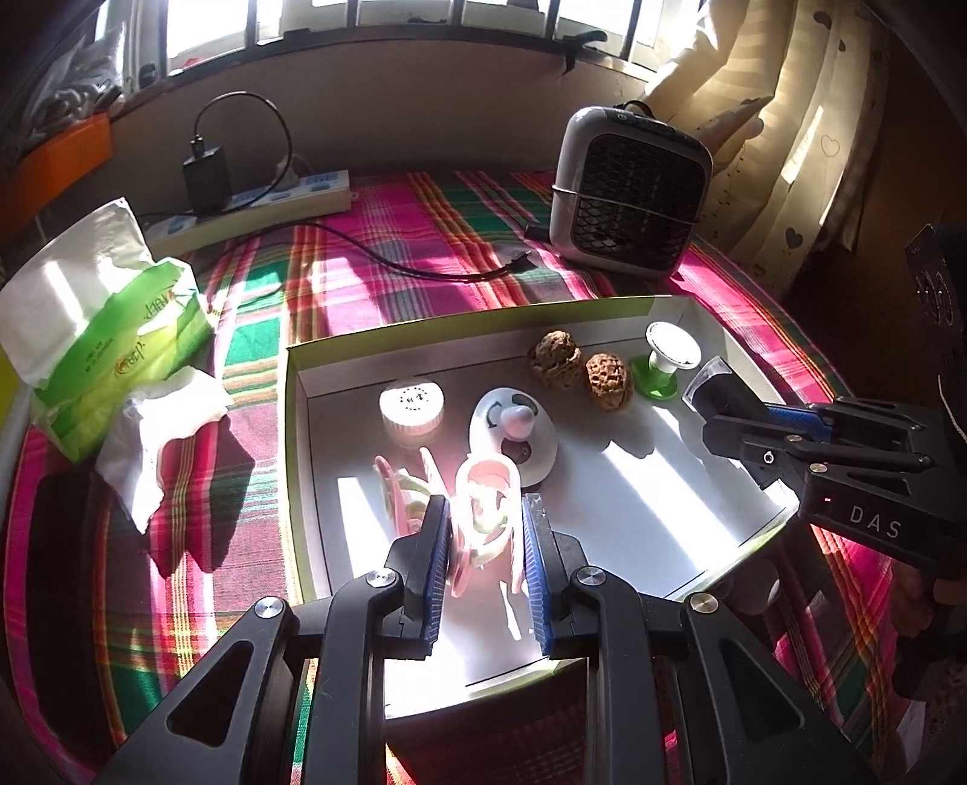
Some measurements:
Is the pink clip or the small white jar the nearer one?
pink clip

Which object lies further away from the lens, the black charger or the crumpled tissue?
black charger

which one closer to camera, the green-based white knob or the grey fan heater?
green-based white knob

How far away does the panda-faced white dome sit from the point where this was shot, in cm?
14.7

